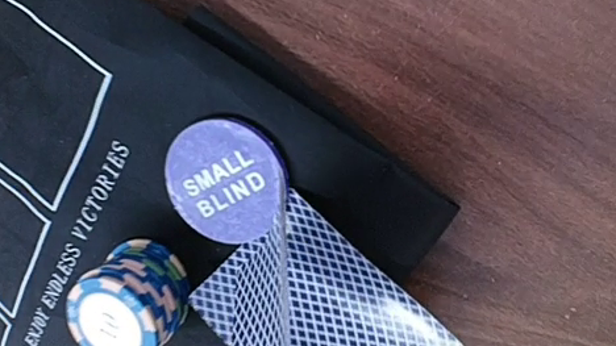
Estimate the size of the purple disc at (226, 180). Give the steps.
True size ~ 4.6 cm
Opposite edges: (197, 123), (255, 238)
Apparent size = sqrt((255 - 197)**2 + (238 - 123)**2) = 129 px
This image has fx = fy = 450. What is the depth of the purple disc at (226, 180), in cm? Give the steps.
Distance = focal length * true size / apparent size = 450 * 4.6 / 129 = 16.0 cm
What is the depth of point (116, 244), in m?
0.178
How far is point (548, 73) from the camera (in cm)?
14.2
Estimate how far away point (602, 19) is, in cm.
13.4
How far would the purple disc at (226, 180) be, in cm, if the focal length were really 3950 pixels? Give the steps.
Distance = focal length * true size / apparent size = 3950 * 4.6 / 129 = 140.9 cm
